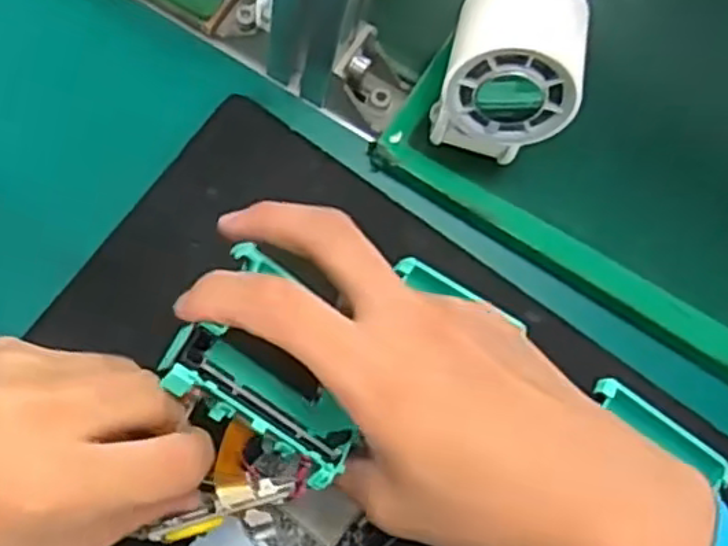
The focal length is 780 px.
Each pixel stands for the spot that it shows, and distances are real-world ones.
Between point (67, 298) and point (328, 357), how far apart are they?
219 mm

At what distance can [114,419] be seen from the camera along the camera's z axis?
0.708 ft

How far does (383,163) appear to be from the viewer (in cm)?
44.5

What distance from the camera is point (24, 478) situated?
0.630 feet

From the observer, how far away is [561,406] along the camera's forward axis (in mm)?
249

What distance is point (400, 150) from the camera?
0.444 metres

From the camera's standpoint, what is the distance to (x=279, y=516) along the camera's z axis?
376mm

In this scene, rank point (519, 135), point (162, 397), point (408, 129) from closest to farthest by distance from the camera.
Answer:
1. point (162, 397)
2. point (519, 135)
3. point (408, 129)

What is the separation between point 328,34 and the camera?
40.1 centimetres

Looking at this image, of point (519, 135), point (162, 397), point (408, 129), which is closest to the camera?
point (162, 397)

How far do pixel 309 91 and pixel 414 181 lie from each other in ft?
0.268

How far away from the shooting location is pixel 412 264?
0.395 m

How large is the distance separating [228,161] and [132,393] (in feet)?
0.753

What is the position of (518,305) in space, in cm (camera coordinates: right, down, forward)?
(8.1, 1.9, 44.2)

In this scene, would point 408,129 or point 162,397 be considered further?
point 408,129

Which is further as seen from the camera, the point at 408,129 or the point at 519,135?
the point at 408,129

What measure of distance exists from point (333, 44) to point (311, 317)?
0.692 feet

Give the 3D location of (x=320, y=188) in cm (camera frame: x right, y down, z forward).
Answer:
(-2.7, -4.6, 44.7)

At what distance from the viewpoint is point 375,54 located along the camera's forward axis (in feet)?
1.462

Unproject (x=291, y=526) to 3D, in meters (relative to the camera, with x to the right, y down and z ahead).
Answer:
(-0.037, 0.125, 0.376)

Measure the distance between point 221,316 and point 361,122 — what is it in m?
0.236

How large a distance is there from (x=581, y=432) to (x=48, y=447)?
157 mm
